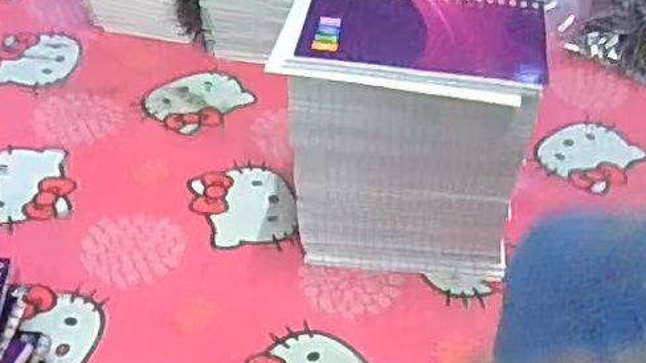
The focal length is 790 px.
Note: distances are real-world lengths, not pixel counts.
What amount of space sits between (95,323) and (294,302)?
0.122 m

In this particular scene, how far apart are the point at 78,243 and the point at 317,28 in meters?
0.232

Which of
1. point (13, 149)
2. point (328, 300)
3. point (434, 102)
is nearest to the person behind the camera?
point (434, 102)

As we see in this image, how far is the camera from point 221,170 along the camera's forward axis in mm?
594

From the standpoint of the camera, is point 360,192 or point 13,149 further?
point 13,149

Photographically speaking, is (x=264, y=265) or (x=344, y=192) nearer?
(x=344, y=192)

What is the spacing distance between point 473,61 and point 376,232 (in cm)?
13.0

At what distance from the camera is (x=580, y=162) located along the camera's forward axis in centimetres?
60.8

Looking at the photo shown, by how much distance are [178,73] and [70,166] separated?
0.135m

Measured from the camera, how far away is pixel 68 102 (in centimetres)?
64.7

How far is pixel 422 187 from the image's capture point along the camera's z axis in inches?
17.82

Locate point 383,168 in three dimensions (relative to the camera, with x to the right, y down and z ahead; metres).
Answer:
(0.035, -0.007, 0.451)

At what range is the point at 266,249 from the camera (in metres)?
0.535

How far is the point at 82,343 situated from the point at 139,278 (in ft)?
0.190

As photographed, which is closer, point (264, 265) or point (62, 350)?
point (62, 350)

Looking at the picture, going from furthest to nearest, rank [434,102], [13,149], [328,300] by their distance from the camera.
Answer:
[13,149] > [328,300] > [434,102]

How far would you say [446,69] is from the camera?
1.360 feet

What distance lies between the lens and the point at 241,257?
53.2 cm

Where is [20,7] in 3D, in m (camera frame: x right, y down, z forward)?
(-0.287, -0.165, 0.758)

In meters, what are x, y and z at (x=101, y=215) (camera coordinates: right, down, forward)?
(-0.155, 0.023, 0.558)

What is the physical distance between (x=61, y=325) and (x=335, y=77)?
230mm

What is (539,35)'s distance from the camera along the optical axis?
1.393 feet

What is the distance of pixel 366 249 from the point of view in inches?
19.84
